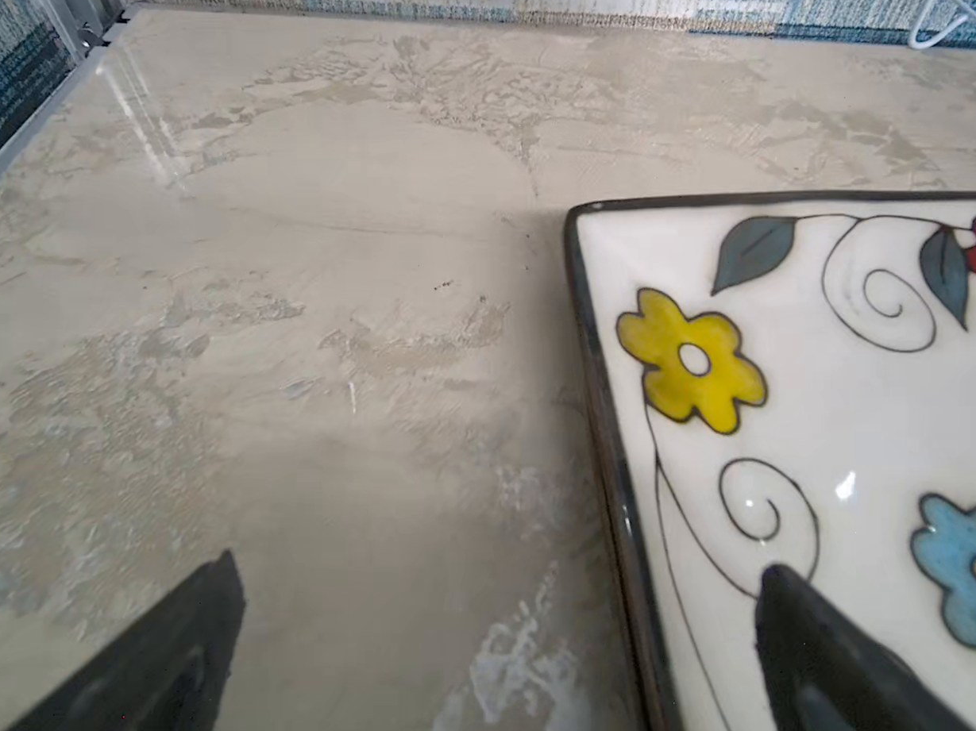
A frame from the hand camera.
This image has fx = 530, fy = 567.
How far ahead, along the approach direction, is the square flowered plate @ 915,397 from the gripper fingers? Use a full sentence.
The along-axis distance from the fingertips to the square flowered plate @ 915,397 works out to 7.2 centimetres.
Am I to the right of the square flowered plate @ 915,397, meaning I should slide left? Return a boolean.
false
